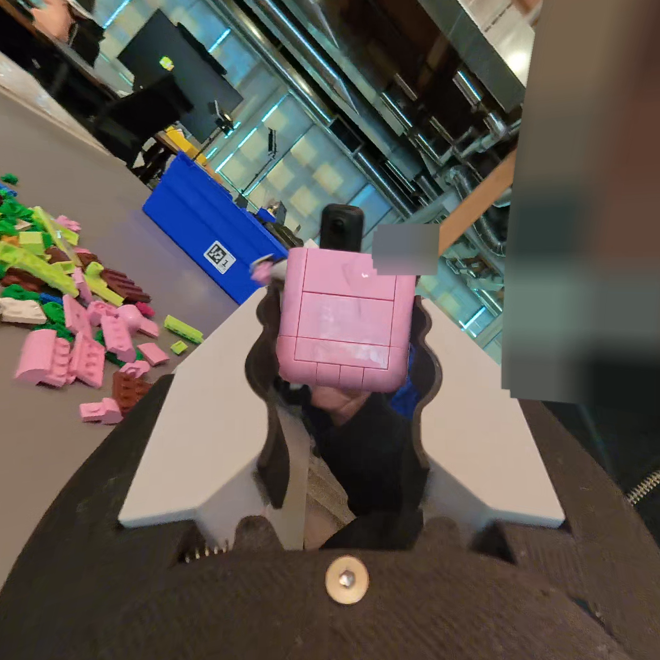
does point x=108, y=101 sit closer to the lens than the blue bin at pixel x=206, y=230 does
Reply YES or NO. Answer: NO
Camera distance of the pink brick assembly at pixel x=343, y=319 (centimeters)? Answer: 13.0 cm
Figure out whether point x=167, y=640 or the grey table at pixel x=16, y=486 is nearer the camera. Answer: Point x=167, y=640
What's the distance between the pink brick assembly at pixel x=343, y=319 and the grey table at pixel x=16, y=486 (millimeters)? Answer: 123 mm
